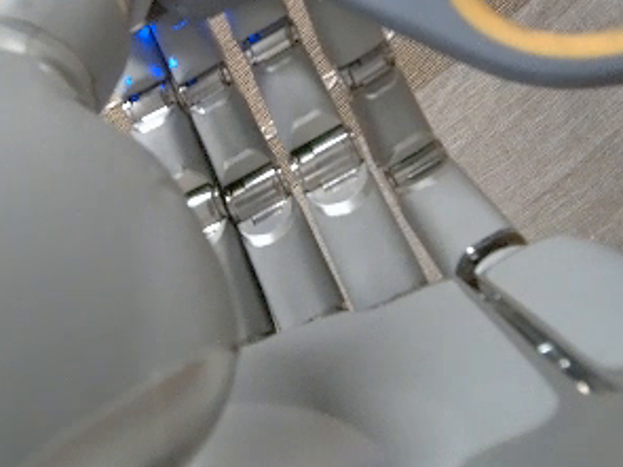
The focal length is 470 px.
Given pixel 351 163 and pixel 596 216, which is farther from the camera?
pixel 596 216

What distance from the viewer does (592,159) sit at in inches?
16.90

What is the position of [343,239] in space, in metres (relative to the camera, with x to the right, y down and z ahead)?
(0.006, 0.001, 0.106)

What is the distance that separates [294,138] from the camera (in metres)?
0.107

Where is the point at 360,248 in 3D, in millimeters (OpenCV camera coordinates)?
(10, 3, 105)

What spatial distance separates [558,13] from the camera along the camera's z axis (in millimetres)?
391

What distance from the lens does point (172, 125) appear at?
11.3 cm

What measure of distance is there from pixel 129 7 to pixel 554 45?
0.077 meters

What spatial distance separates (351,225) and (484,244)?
0.089ft

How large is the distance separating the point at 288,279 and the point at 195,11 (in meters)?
0.060

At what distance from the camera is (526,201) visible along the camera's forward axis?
439 mm

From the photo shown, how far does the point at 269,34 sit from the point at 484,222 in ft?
0.200

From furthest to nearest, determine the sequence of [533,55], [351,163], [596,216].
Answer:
1. [596,216]
2. [351,163]
3. [533,55]

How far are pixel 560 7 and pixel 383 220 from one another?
37.4 cm

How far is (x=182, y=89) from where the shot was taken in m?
0.114

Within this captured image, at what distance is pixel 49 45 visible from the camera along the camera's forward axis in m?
0.065

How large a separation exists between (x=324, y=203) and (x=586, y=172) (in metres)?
0.401

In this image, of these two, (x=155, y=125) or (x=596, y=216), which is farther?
(x=596, y=216)

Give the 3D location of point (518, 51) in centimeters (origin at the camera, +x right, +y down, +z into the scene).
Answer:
(3.3, -2.8, 7.9)

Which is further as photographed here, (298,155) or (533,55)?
(298,155)

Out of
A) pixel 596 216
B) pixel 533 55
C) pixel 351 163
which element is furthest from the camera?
pixel 596 216

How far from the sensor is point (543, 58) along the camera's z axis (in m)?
0.079

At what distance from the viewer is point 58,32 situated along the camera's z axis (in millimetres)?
68
